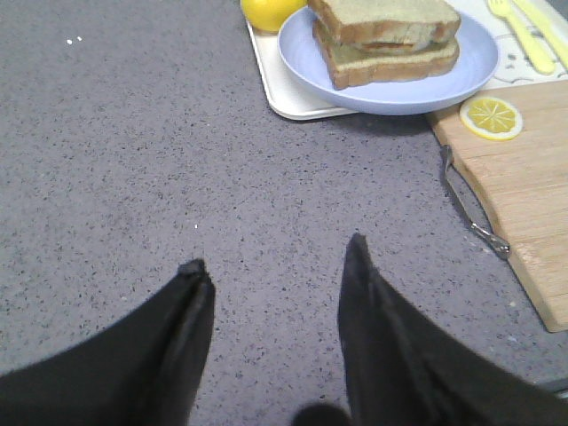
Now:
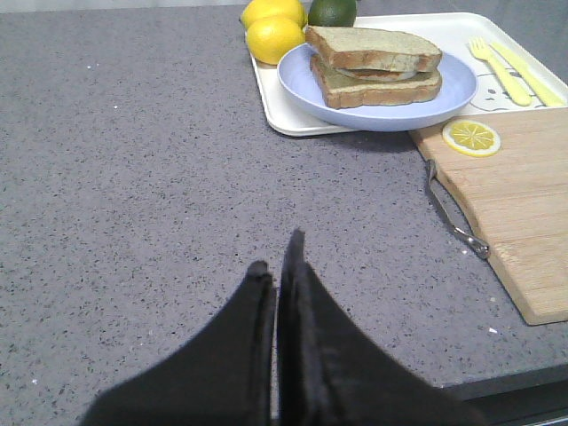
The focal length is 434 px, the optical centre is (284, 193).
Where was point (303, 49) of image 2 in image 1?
[305, 14]
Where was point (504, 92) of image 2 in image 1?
[525, 58]
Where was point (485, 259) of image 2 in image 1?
[505, 259]
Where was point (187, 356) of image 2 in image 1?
on the gripper
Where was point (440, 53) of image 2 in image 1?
[459, 18]
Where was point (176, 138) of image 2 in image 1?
[170, 126]
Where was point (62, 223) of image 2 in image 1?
[55, 231]
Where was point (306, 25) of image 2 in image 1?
out of view
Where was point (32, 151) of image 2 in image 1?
[16, 146]
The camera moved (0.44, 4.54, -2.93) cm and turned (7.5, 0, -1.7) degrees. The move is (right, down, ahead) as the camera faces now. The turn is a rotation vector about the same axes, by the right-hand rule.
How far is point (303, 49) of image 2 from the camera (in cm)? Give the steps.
In image 1: (305, 14)
Lens distortion: small
Without the rotation = (305, 14) rotated by (-7.5, 0, 1.7) degrees = (308, 78)
Shift in y = 78 - 49 = 29 px
Pixels from centre = 78 - 193 = -115 px
Depth = (focal length × move down - pixels from centre × move ahead) / shift = (434 × 4.54 - (-115) × (-2.93)) / 29 = (1970.36 - 336.95) / 29 = 1633.41 / 29 = 56.3 cm
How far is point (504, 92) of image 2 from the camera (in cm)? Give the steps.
In image 1: (525, 58)
Lens distortion: small
Without the rotation = (525, 58) rotated by (-7.5, 0, 1.7) degrees = (521, 125)
Shift in y = 125 - 92 = 33 px
Pixels from centre = 125 - 193 = -68 px
Depth = (focal length × move down - pixels from centre × move ahead) / shift = (434 × 4.54 - (-68) × (-2.93)) / 33 = (1970.36 - 199.24) / 33 = 1771.12 / 33 = 53.7 cm
